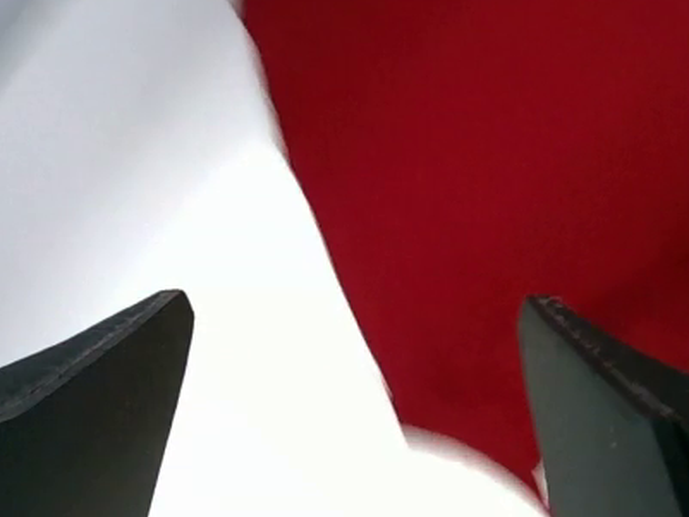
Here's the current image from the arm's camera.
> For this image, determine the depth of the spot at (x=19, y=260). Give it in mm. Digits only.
430
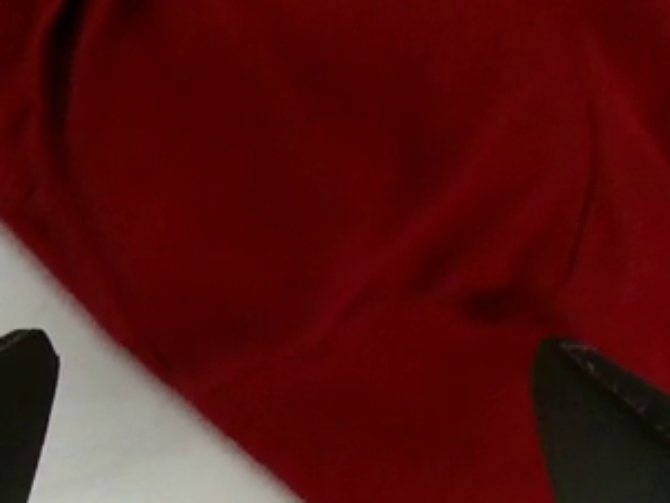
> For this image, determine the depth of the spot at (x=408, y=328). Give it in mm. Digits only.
230
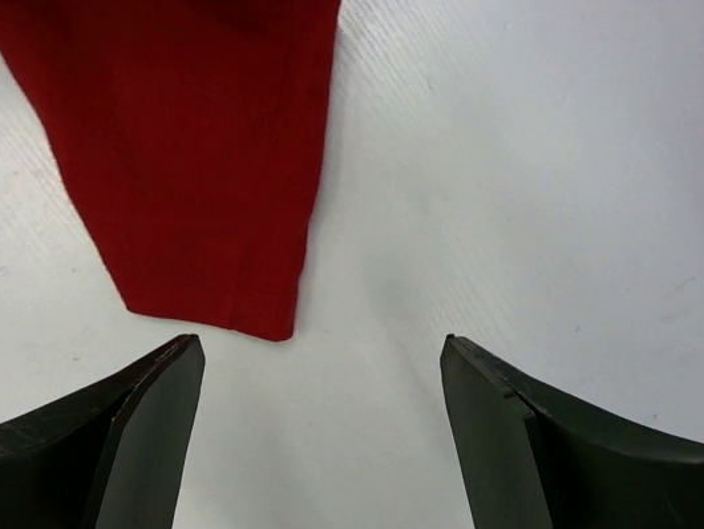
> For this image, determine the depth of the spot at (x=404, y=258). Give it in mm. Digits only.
238
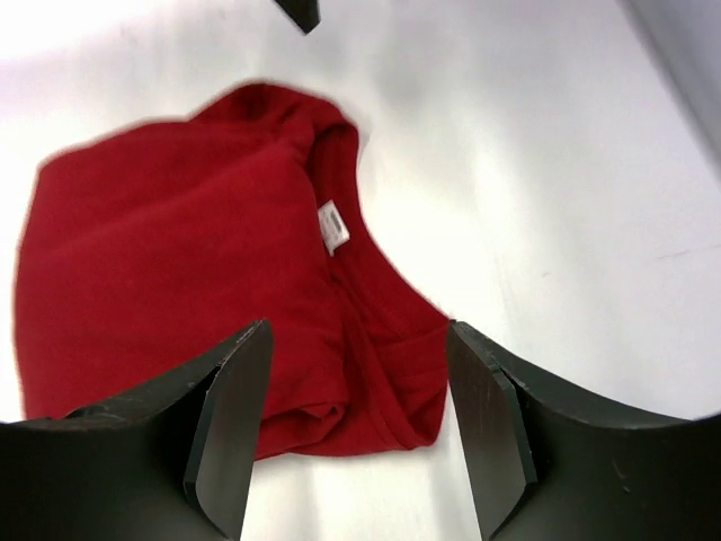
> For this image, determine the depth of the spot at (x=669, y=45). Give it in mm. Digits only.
282
